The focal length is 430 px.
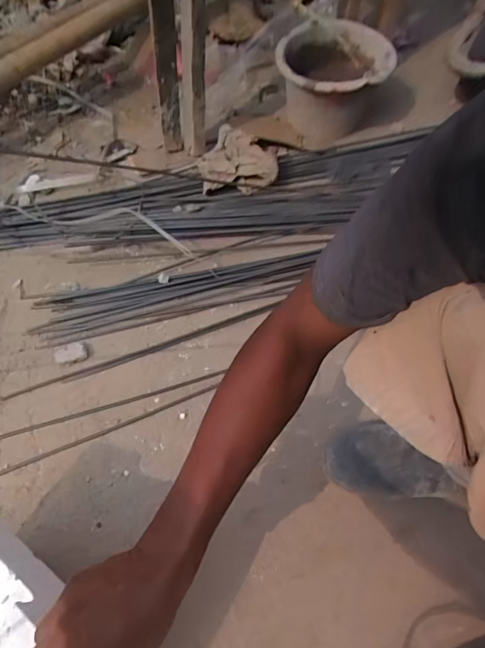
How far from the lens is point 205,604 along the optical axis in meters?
0.565

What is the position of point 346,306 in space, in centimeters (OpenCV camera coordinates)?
(7.9, -1.4, 32.6)

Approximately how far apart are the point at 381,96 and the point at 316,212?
386mm

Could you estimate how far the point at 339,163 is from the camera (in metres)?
1.026

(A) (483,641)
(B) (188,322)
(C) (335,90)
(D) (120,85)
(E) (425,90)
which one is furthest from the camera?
(D) (120,85)

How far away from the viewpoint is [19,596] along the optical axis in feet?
1.399

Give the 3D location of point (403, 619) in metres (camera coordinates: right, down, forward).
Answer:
(0.208, 0.383, 0.556)

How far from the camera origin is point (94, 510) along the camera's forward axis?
2.128 feet

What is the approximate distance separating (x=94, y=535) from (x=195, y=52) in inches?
36.18

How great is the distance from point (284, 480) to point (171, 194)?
715 millimetres

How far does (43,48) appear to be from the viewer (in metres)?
1.118

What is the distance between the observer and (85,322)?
0.854 metres

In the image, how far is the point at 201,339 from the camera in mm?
817

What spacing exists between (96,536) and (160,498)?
10.2 cm

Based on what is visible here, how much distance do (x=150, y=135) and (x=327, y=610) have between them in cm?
116.8

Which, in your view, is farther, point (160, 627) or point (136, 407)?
point (136, 407)

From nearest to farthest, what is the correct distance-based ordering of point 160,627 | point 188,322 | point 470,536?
1. point 160,627
2. point 470,536
3. point 188,322

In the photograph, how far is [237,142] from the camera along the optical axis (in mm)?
1000

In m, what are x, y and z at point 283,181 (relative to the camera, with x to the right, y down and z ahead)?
(0.096, -0.335, 1.010)

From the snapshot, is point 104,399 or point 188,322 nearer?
point 104,399

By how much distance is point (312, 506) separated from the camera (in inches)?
25.12

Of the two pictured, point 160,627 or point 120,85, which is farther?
point 120,85

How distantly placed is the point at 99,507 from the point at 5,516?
13.6cm
